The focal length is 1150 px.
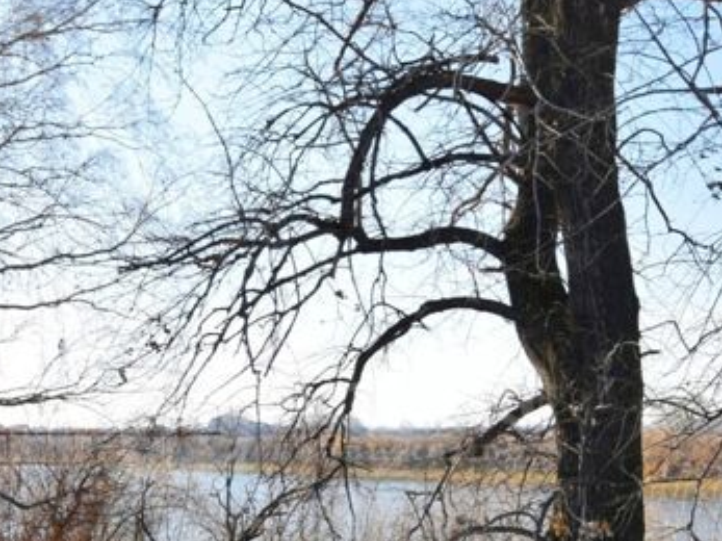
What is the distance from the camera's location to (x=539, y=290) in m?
7.21

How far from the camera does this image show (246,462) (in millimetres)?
6714

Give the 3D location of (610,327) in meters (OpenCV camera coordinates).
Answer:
(1.47, 0.35, 6.83)

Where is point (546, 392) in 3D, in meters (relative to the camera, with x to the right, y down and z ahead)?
(1.12, 0.75, 6.96)

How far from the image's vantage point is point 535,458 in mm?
6740

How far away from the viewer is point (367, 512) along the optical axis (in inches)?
458

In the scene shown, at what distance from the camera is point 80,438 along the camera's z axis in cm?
915

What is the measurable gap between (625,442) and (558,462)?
70 centimetres

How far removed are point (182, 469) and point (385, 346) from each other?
189 cm

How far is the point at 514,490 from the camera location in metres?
7.05

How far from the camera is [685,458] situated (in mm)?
4988

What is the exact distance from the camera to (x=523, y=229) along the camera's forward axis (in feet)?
23.8

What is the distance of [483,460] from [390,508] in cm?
752

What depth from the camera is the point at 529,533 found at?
19.6 ft

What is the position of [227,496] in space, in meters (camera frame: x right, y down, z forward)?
(-0.76, 1.30, 6.48)

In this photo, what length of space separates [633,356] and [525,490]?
1.15m
